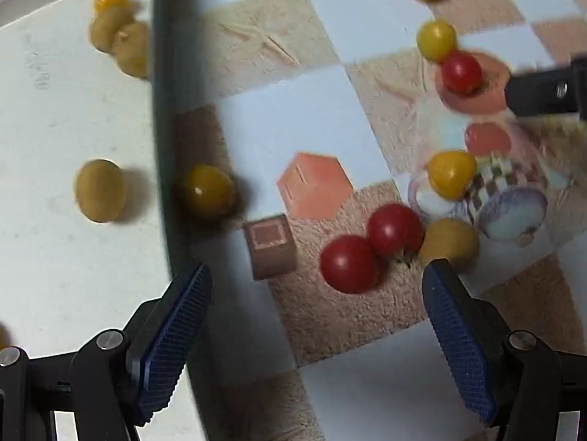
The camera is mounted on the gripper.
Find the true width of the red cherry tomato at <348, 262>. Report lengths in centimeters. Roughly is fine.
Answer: 2 centimeters
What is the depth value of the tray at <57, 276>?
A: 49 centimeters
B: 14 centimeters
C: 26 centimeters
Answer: B
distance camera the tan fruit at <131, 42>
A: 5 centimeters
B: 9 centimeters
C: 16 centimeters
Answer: C
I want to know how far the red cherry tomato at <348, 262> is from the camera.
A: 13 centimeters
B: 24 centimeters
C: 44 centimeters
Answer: A
